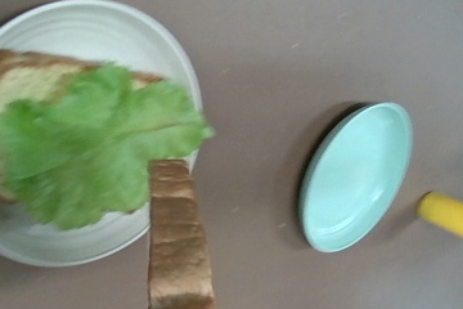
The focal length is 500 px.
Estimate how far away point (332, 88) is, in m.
0.553
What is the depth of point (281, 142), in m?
0.537
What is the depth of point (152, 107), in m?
0.375
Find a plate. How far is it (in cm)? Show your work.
Pixel: (354, 177)
Edge pixels: (317, 249), (390, 103)
Apparent size = √((390 − 317)² + (249 − 103)²) = 163 px
Real size ≈ 19.9 cm
Depth = focal length × real size / apparent size = 500 × 19.9 / 163 = 61.0 cm
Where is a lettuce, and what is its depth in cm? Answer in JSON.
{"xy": [79, 148], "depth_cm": 34.5}
